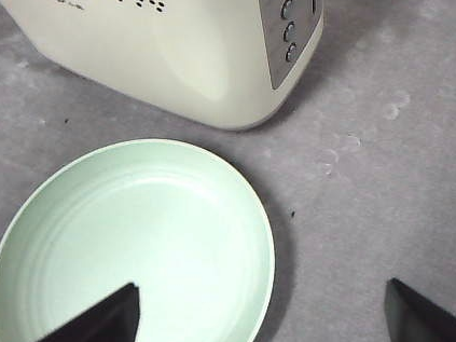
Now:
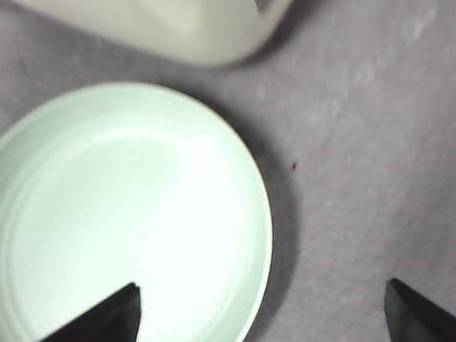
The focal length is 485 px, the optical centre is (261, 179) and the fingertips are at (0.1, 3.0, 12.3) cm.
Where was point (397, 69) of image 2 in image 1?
[378, 141]
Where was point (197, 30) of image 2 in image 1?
[222, 99]
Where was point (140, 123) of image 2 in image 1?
[166, 172]
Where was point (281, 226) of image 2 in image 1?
[280, 263]
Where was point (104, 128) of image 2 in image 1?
[135, 175]
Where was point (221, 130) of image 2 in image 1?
[236, 178]
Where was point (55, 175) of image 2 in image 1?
[89, 211]
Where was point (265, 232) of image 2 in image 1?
[269, 262]
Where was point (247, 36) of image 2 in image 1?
[261, 106]
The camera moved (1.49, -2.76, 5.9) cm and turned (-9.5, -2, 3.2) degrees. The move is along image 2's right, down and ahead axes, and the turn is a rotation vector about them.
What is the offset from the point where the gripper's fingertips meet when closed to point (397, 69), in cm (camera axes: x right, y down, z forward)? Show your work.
Match in image 1: (378, 141)
Lens distortion: small
With the camera's turn undone = (378, 141) rotated by (9.5, 2, -3.2) degrees = (395, 50)
Disparity in y = 50 - 69 = -19 px
Pixels from centre = 50 - 179 = -129 px
Depth = (focal length · move down - pixels from centre · move ahead) / disparity = (485 · (-2.76) - (-129) · 5.9) / (-19) = (-1338.6 - (-761.1)) / (-19) = -577.5 / (-19) = 30.4 cm
Right of the camera = (x - centre x) · depth / focal length = (397 - 261) · 30.4 / 485 = 8.5 cm
Down from the camera = (y - centre y) · depth / focal length = (69 - 179) · 30.4 / 485 = -6.9 cm
From the fingertips = (right, down, depth) - fingertips = (8.5, -6.9, 30.4) - (0.1, 3.0, 12.3) = (8.4, -9.9, 18.1) cm
Between the fingers? no
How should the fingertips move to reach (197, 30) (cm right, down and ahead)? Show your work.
Match in image 1: (222, 99)
Lens distortion: small
With the camera's turn undone = (222, 99) rotated by (9.5, 2, -3.2) degrees = (231, 16)
Disparity in x = 231 - 197 = 34 px
Pixels from centre = 231 - 261 = -30 px
Depth = (focal length · move right - pixels from centre · move ahead) / disparity = (485 · 1.49 - (-30) · 5.9) / 34 = (722.65 - (-177)) / 34 = 899.65 / 34 = 26.5 cm
Right of the camera = (x - centre x) · depth / focal length = (197 - 261) · 26.5 / 485 = -3.5 cm
Down from the camera = (y - centre y) · depth / focal length = (30 - 179) · 26.5 / 485 = -8.1 cm
From the fingertips = (right, down, depth) - fingertips = (-3.5, -8.1, 26.5) - (0.1, 3.0, 12.3) = (-3.6, -11.1, 14.2) cm
Between the fingers? no
